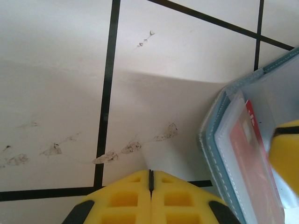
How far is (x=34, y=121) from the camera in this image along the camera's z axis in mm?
78

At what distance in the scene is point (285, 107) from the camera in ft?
0.419

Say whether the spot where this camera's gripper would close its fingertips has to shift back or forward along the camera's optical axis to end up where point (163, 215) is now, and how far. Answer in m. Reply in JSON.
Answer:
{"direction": "back", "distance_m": 0.038}

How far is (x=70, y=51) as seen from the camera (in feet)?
0.270

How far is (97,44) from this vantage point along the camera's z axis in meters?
0.087

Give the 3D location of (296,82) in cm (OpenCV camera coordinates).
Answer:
(10.6, -2.2, 13.1)

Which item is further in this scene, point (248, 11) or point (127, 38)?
point (248, 11)

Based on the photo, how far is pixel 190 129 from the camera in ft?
0.353

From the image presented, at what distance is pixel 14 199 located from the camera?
76mm

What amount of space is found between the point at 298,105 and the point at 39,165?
16.8 centimetres

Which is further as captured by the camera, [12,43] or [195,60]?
[195,60]

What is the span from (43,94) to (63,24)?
0.032 m

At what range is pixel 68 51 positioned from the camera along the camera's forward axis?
0.082m

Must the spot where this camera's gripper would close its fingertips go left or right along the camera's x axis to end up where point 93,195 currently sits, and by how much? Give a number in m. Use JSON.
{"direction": "left", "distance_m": 0.022}

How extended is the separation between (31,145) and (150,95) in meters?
0.059

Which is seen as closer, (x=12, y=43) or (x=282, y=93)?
(x=12, y=43)

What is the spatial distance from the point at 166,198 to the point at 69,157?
4.6cm

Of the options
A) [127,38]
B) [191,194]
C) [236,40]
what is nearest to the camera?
[191,194]

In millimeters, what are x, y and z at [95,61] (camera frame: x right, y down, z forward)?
(-25, -24, 86)

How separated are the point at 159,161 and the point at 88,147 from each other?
3.8cm

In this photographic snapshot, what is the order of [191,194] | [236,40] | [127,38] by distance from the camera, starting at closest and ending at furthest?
1. [191,194]
2. [127,38]
3. [236,40]

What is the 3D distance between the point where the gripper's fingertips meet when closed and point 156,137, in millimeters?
22

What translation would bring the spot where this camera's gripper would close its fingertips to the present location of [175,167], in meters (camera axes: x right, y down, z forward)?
(0.014, -0.003, 0.011)

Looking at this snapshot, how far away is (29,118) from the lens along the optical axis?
7.7cm

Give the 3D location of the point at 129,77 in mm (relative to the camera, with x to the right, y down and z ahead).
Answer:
(-9, -18, 93)

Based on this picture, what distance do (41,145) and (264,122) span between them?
0.126 meters

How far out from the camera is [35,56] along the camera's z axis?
0.077 m
